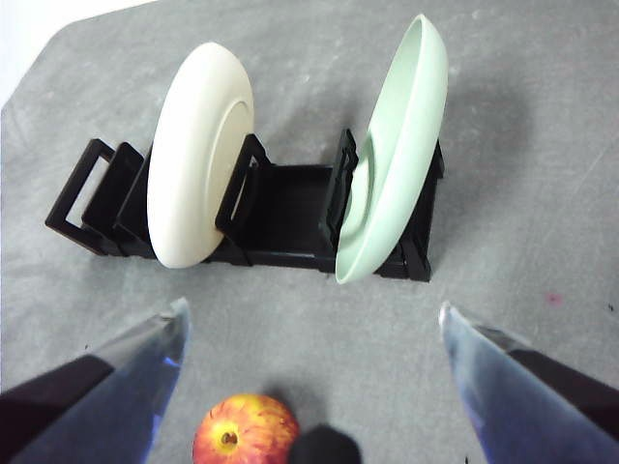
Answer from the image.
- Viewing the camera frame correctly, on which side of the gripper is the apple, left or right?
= left
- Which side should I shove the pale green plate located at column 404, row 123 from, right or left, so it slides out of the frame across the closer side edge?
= left
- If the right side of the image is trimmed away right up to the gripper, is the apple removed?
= no
